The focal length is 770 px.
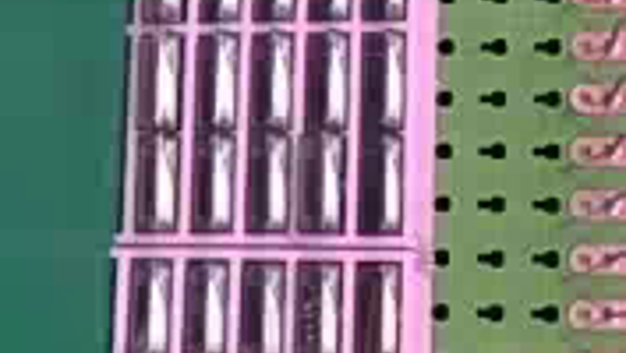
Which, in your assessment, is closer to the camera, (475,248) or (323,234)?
(323,234)

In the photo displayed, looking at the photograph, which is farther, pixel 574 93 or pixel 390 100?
pixel 574 93

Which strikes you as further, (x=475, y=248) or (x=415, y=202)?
(x=475, y=248)

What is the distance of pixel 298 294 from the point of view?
0.560 m

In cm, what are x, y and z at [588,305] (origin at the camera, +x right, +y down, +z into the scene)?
(24.6, 11.4, 64.9)

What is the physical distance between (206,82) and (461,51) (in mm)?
248

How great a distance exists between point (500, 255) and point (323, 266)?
0.222m

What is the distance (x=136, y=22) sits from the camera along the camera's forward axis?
635mm

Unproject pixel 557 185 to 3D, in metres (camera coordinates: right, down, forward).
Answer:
(0.223, 0.007, 0.678)

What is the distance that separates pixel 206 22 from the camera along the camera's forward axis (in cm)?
62.1

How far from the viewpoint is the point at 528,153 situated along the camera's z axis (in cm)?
69.0

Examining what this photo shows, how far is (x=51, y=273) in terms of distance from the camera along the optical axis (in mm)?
531

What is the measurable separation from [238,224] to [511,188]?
25.6cm

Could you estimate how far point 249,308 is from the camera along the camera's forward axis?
567mm

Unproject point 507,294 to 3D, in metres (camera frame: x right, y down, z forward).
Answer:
(0.175, 0.106, 0.670)

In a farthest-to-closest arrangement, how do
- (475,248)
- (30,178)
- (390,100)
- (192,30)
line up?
(475,248)
(192,30)
(390,100)
(30,178)

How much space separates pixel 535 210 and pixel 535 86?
0.379 ft

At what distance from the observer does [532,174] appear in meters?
0.685

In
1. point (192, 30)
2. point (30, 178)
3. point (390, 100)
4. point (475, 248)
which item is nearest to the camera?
point (30, 178)

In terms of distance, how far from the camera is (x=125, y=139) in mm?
621

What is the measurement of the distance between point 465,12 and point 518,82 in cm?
8.5

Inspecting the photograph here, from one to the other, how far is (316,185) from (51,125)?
0.176 meters

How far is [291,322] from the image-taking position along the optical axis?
0.555 m
